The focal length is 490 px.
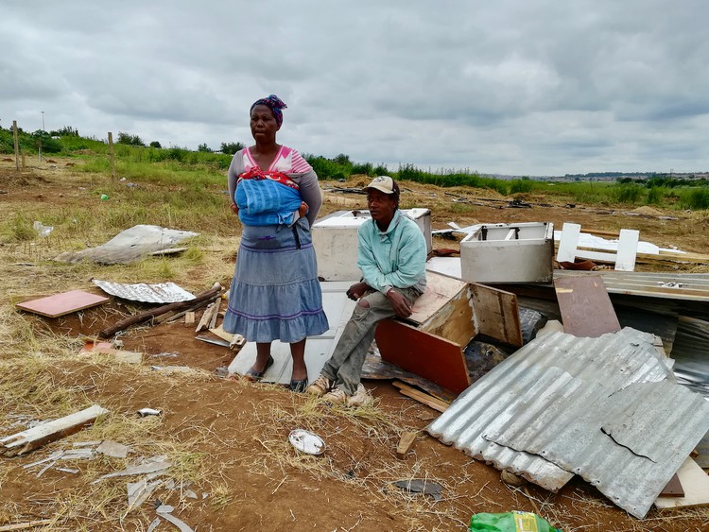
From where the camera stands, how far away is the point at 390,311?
3.65 meters

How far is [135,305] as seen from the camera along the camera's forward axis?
5574mm

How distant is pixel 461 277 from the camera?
5.09 metres

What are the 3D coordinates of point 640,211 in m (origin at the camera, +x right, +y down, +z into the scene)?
(11.44, -2.19, 19.67)

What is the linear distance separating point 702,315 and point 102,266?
7.14 meters

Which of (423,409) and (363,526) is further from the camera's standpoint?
(423,409)

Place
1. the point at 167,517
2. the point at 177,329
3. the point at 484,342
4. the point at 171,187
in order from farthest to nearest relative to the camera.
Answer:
the point at 171,187 > the point at 177,329 > the point at 484,342 > the point at 167,517

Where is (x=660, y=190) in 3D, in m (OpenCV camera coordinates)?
(15.74, -3.89, 25.31)

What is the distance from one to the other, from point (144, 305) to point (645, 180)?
44.7 meters

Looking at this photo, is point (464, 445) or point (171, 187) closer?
point (464, 445)

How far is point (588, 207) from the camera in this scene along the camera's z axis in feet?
71.4

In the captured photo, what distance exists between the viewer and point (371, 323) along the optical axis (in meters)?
3.56

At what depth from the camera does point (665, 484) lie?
2568 millimetres

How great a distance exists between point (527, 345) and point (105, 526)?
310cm

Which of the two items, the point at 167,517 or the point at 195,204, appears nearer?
the point at 167,517

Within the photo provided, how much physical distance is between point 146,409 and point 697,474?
10.3 ft

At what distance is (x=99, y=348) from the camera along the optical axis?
4523 millimetres

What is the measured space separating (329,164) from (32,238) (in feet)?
81.1

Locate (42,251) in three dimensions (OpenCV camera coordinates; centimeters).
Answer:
(-471, -21, 741)

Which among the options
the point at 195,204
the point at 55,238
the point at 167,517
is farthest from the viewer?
the point at 195,204

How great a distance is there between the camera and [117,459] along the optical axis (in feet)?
7.99

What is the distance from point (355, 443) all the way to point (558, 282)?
2.62m

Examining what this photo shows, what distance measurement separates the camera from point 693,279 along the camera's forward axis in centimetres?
486
